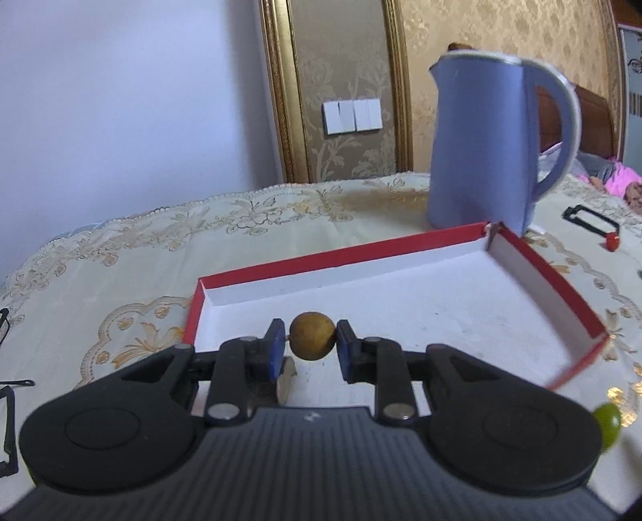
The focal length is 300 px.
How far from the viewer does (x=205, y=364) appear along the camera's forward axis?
90 mm

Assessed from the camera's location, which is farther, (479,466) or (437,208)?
(437,208)

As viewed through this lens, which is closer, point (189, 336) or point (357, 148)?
point (189, 336)

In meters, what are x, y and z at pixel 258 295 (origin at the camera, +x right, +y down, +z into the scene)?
(-0.051, 0.040, 0.279)

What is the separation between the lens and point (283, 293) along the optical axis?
0.923ft

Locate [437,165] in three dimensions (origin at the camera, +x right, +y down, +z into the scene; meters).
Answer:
(0.159, -0.113, 0.348)

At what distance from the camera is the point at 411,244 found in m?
0.287

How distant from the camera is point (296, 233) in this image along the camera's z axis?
396 mm

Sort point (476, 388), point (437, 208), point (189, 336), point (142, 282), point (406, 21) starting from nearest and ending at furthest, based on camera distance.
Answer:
1. point (476, 388)
2. point (189, 336)
3. point (142, 282)
4. point (437, 208)
5. point (406, 21)

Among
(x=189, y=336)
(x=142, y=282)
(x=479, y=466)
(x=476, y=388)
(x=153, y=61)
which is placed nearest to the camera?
(x=479, y=466)

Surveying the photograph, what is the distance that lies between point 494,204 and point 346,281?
0.198 metres

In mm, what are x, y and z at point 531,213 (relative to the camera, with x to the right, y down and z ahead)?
(282, -52, 307)

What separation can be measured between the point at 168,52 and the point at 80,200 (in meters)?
0.505

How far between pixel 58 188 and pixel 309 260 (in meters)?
0.883

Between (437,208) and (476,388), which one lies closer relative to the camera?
(476,388)

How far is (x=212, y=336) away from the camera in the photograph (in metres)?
0.244

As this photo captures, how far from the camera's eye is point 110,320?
27.3cm

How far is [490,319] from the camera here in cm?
22.2

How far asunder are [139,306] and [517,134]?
1.541 ft

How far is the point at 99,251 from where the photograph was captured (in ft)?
1.390

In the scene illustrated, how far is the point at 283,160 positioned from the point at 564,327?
0.722 m

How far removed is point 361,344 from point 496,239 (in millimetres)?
268

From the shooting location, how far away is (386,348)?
9.4cm
